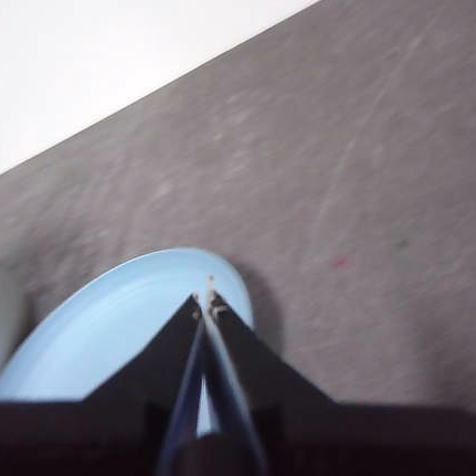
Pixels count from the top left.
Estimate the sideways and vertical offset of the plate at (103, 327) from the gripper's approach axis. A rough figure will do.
Move 0.07 metres left and 0.14 metres down.

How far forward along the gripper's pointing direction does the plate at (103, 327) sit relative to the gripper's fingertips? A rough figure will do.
About 0.20 metres, forward only.

